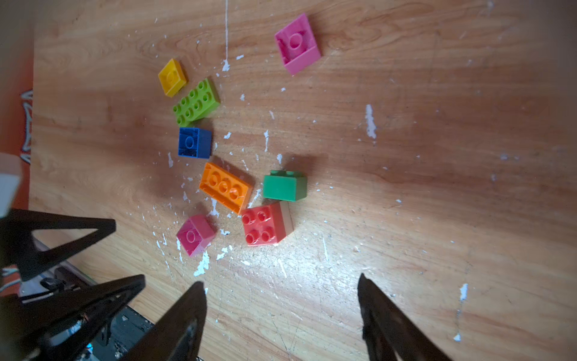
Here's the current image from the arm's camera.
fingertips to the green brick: 9 cm
